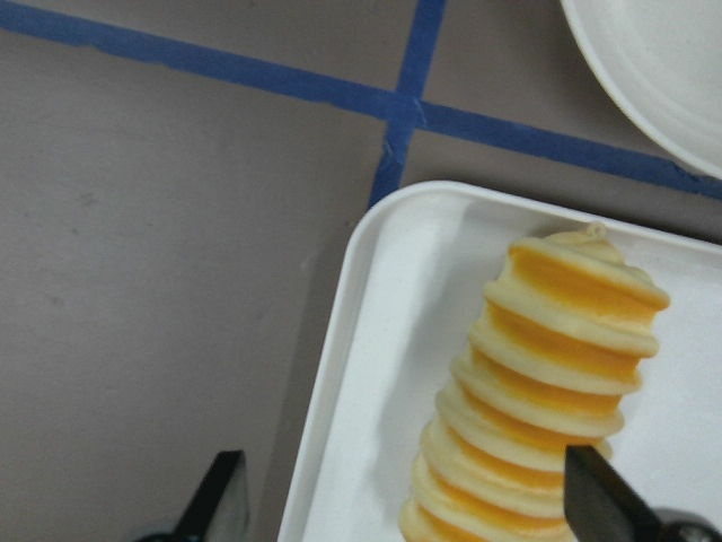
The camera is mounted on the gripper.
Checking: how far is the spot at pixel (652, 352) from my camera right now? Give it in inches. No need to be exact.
7

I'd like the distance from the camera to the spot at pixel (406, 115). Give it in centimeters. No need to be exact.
19

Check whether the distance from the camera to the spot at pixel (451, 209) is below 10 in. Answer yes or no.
yes

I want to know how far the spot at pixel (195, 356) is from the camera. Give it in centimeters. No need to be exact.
22

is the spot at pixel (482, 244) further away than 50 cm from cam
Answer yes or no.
no

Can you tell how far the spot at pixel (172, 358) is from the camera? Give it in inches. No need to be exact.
9

